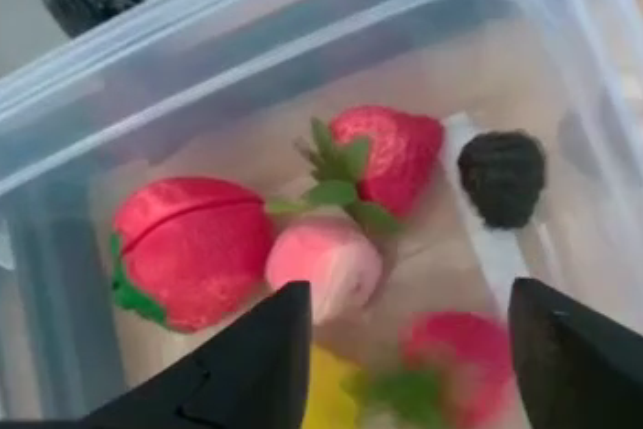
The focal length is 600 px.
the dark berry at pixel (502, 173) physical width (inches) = 0.9
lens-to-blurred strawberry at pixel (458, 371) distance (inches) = 6.6
